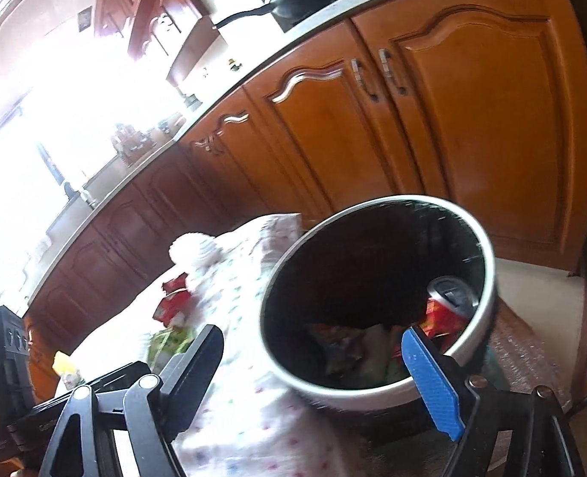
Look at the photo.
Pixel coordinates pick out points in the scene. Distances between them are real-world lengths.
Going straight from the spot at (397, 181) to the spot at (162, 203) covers 1319mm.
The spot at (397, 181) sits 653mm from the camera.
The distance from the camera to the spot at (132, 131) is 1511mm.
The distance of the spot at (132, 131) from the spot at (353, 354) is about 1960mm.
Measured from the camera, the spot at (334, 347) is 261mm away.
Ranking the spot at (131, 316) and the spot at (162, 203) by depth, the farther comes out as the spot at (162, 203).
